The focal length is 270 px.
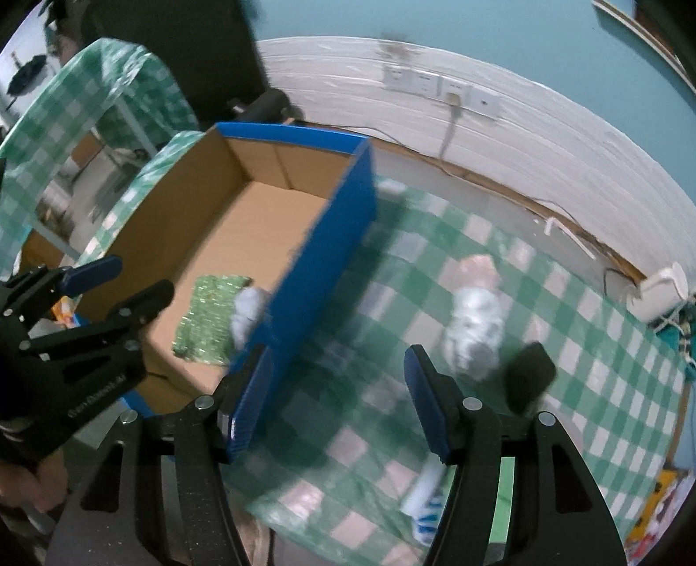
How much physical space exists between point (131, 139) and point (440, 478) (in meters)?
0.943

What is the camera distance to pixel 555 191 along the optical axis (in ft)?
2.048

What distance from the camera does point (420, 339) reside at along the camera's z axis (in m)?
0.251

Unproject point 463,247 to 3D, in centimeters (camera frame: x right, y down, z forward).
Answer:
(12.8, -3.9, 28.1)

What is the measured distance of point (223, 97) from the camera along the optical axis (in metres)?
0.723

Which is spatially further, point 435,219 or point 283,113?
point 283,113

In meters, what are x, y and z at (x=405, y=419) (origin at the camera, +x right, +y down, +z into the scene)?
(0.055, 0.127, 0.226)

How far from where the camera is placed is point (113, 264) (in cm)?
13.8

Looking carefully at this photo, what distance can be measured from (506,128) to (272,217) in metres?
0.680

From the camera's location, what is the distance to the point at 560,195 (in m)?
0.621

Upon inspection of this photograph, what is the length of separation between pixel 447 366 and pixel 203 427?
231mm

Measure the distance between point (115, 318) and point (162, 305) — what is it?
0.127 feet

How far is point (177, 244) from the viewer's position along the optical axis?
0.314m

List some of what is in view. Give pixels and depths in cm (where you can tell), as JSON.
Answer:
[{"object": "checked tablecloth", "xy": [591, 371]}, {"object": "silvery-white soft roll", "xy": [476, 322], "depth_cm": 21.5}]

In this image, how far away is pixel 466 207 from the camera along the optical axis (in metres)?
0.764

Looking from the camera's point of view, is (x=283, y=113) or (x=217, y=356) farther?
(x=283, y=113)

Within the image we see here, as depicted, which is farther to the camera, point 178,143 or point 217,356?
point 178,143

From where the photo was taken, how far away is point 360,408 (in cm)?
22.6
